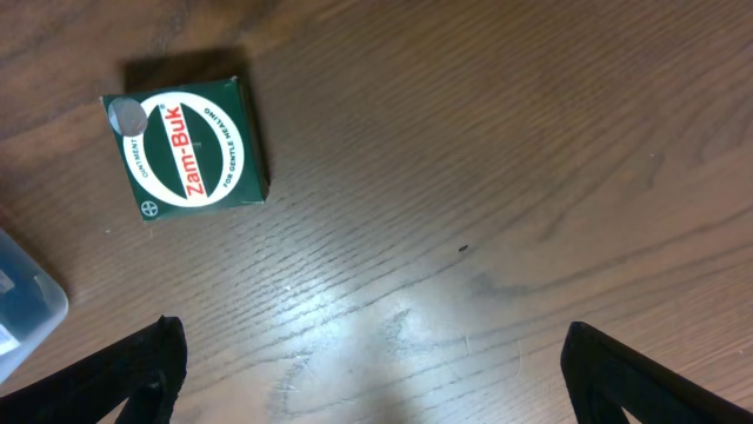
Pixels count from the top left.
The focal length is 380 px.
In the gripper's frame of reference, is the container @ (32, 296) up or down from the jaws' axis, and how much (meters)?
down 0.06 meters

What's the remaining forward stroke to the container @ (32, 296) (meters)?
0.09 meters

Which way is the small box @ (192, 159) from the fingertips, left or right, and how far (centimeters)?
left 9 centimeters

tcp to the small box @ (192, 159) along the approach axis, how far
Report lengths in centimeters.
10 centimeters

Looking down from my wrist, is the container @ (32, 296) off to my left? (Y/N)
Y

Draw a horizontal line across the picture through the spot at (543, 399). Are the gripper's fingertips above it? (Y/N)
Y

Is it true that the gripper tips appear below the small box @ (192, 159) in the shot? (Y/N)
Y

